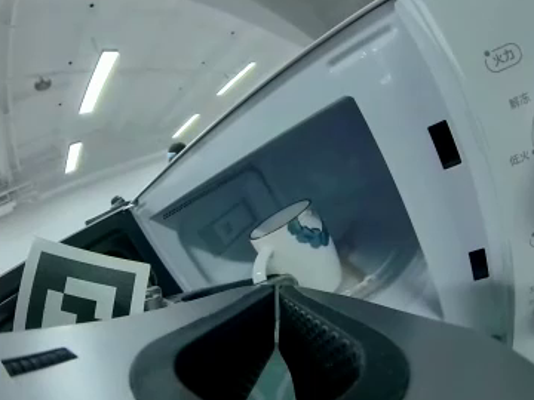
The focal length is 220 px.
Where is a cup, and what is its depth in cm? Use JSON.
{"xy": [295, 246], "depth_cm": 19.8}
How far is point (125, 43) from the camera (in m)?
2.509
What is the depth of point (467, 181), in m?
0.096
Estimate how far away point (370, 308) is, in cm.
7.6
